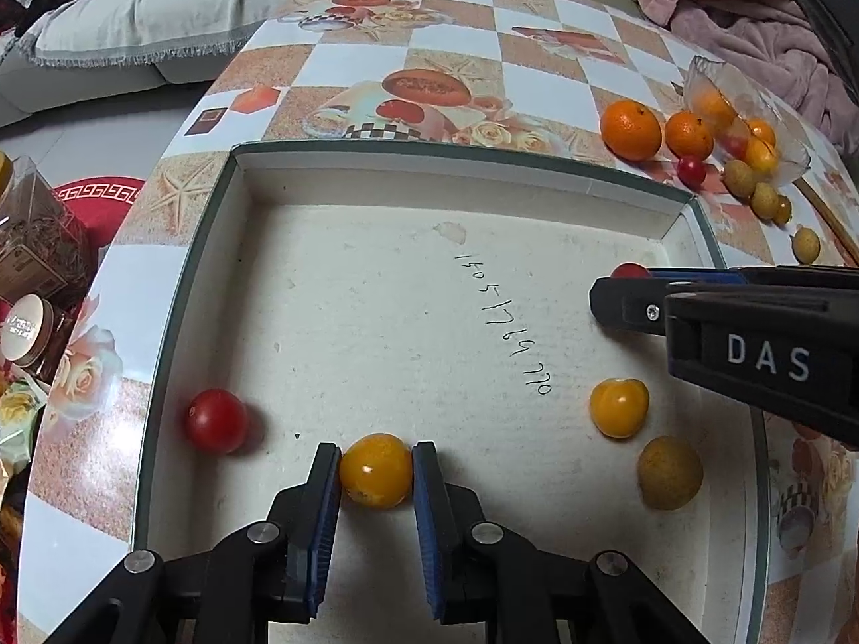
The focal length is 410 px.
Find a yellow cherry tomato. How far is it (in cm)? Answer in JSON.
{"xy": [375, 471], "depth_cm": 11.0}
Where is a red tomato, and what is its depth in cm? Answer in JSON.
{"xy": [216, 421], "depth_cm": 11.9}
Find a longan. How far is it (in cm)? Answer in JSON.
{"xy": [670, 472], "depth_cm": 10.8}
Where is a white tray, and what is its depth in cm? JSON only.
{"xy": [440, 162], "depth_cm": 15.1}
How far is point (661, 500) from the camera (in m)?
0.109
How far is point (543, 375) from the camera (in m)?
0.142
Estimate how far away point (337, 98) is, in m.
0.206
